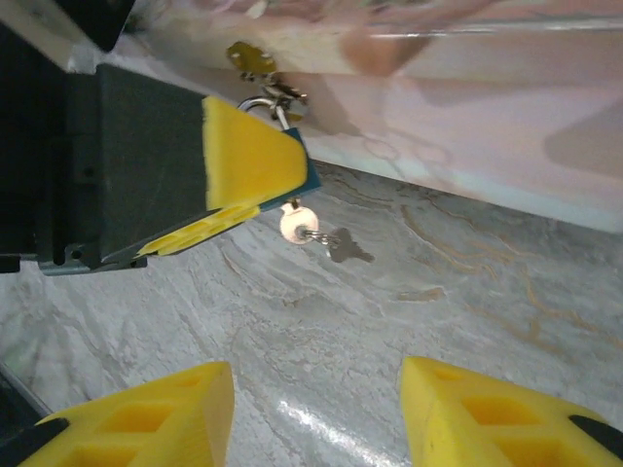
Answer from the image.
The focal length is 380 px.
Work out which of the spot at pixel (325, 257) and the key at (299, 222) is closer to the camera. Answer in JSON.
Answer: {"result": "key at (299, 222)"}
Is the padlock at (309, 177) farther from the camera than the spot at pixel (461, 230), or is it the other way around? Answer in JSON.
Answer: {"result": "spot at pixel (461, 230)"}
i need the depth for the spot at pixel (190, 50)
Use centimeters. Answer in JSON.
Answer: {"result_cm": 15.0}
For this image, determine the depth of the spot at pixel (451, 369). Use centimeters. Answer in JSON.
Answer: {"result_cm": 8.3}
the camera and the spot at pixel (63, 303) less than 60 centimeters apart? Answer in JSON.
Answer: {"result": true}
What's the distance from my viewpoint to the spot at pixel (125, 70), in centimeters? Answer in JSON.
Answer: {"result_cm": 11.2}
